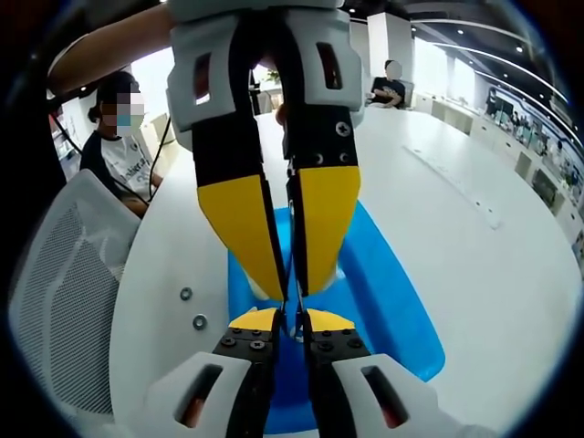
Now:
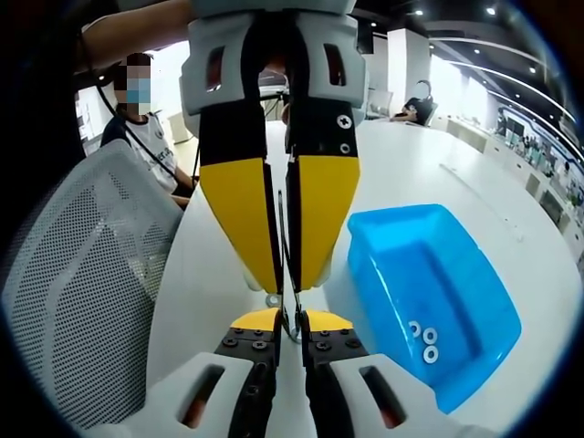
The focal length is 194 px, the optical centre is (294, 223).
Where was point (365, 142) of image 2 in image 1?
hidden
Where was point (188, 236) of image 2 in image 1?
[140, 245]
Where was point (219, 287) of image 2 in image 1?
[153, 286]
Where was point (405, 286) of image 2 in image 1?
hidden
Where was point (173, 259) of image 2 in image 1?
[128, 265]
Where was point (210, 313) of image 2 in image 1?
[145, 305]
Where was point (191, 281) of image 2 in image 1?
[137, 281]
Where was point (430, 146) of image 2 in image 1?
[396, 128]
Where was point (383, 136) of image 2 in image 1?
hidden
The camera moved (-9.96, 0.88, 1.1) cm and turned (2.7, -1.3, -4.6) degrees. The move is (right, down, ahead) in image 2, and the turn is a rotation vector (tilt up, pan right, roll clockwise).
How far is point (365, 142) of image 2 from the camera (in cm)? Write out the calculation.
Match in image 1: hidden, so can't triangulate
Estimated depth ≈ 46.3 cm
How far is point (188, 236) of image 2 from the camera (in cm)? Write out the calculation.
Match in image 1: (140, 245)
Lens distortion: too large to triangulate
Estimated depth ≈ 22.0 cm
